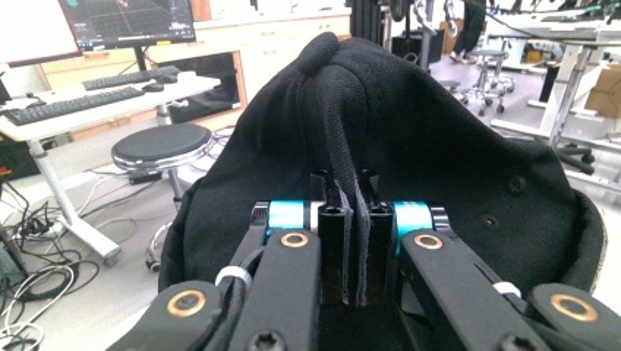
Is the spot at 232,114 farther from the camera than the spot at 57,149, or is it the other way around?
spot at 232,114
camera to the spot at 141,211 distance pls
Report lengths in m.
1.71
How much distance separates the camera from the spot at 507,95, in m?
3.36
